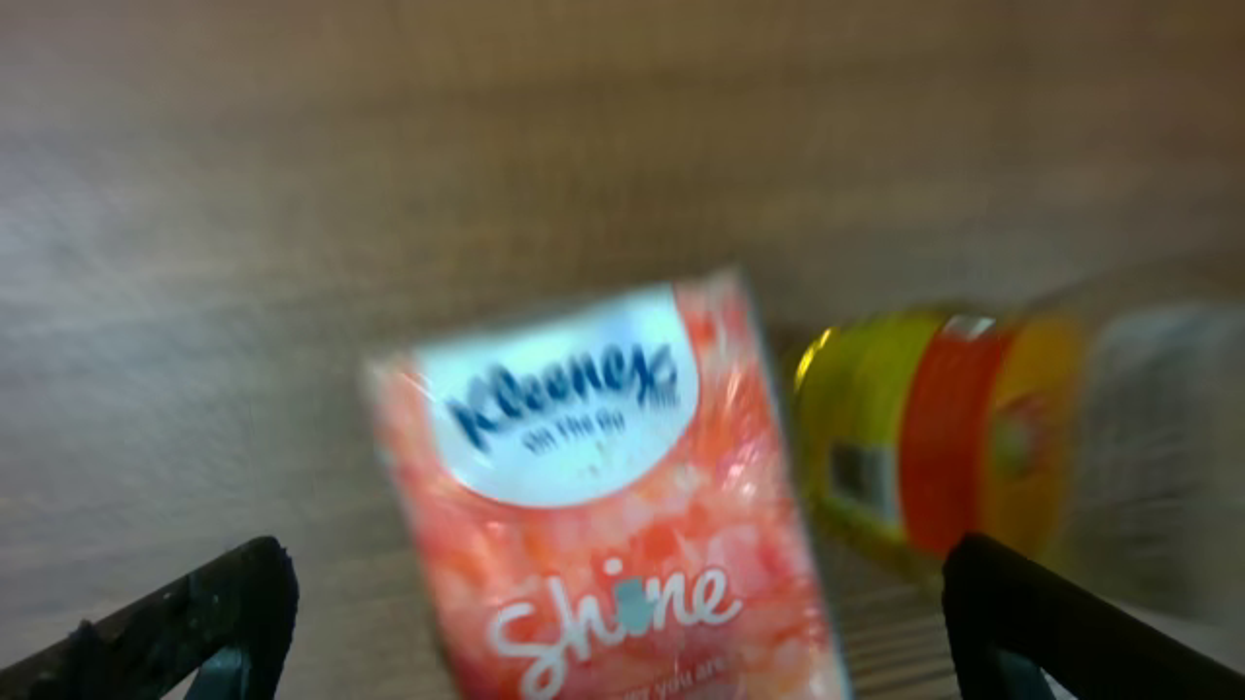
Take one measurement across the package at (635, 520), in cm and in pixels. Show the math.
Physical size ≈ 4.9 cm
Edge pixels: (425, 573), (786, 483)
Size in pixels = √((786 − 425)² + (573 − 483)²) = 372 px
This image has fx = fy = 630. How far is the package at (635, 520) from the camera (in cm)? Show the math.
Depth = focal length × physical size ÷ size in pixels = 630 × 4.9 ÷ 372 = 8.3 cm
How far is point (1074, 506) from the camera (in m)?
0.084
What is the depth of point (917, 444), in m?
0.119
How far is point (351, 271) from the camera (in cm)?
18.8
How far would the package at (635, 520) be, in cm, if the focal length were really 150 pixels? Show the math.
Depth = focal length × physical size ÷ size in pixels = 150 × 4.9 ÷ 372 = 2.0 cm
